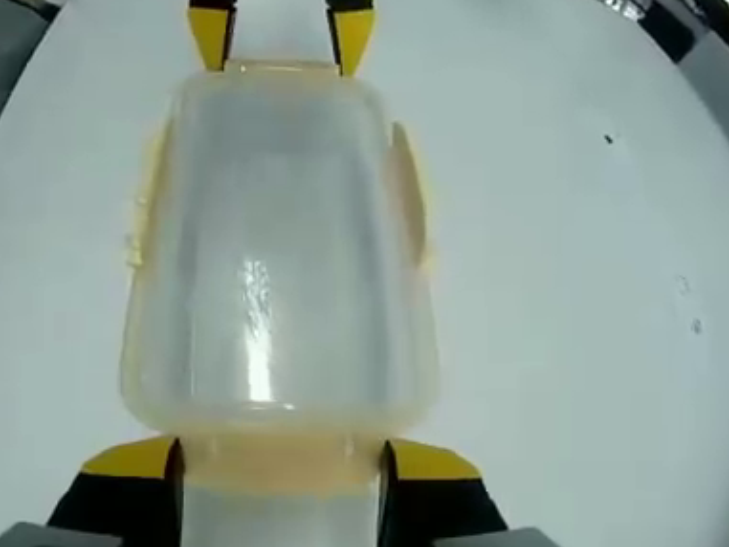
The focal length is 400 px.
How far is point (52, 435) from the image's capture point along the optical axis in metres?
0.150

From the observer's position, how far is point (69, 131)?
22.7 cm

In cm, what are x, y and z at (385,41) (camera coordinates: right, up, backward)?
(3.0, 22.3, -34.6)

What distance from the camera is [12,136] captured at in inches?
8.37

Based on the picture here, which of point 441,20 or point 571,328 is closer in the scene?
point 571,328

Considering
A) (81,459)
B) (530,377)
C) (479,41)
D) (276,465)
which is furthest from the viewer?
(479,41)

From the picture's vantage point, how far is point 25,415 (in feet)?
0.487

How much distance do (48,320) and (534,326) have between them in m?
0.294

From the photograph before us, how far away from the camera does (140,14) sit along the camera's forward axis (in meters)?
0.304

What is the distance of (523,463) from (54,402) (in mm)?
262

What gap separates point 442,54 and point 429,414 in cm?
32.9

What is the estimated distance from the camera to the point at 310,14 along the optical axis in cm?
34.5

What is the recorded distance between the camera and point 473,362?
225 millimetres

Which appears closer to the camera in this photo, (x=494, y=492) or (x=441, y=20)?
(x=494, y=492)

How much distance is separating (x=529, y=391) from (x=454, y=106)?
232 millimetres

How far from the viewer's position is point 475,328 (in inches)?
9.25

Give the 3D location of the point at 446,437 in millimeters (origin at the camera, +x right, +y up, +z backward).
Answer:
(48, -88, -204)

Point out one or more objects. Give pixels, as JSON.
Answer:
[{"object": "container", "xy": [276, 255]}]
